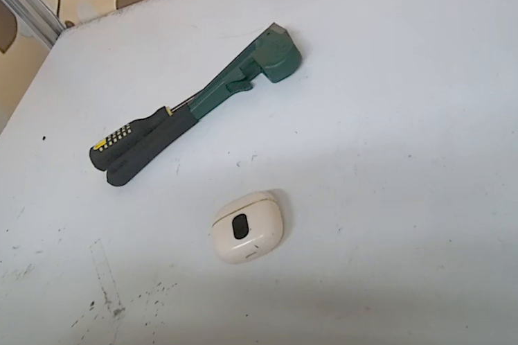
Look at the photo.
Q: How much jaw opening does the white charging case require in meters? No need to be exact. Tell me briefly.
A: 0.05 metres
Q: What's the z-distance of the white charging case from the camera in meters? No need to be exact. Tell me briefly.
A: It's 0.33 metres away.
